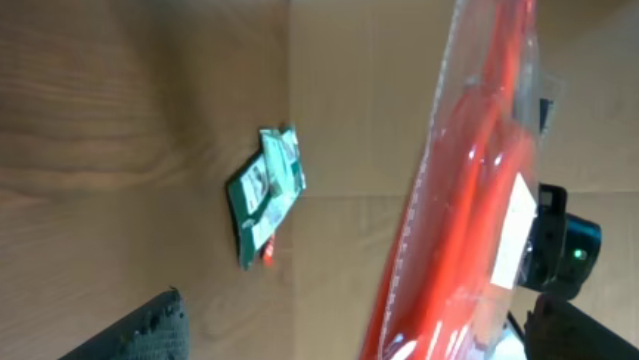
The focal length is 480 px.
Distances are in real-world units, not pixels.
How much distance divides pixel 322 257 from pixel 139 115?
528 millimetres

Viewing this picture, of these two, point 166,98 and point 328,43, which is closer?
point 166,98

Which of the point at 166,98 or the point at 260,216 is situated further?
the point at 260,216

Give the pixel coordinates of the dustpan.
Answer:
[467, 208]

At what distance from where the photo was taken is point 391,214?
2.970 feet

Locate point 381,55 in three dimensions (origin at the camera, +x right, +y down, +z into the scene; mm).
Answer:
(118, -237, 893)

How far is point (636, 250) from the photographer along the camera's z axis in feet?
2.676

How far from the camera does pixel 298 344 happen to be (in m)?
0.956

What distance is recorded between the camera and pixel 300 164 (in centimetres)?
91.6

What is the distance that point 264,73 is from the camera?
32.25 inches

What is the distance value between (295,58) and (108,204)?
563 mm

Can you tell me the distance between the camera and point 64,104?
40.0 centimetres

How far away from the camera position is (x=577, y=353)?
0.245 ft

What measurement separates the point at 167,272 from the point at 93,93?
205mm

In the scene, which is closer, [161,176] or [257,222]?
[161,176]

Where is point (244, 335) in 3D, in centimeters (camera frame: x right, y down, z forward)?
(-10.7, 22.4, 71.9)

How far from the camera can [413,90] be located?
881 millimetres

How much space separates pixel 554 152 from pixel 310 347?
0.585m
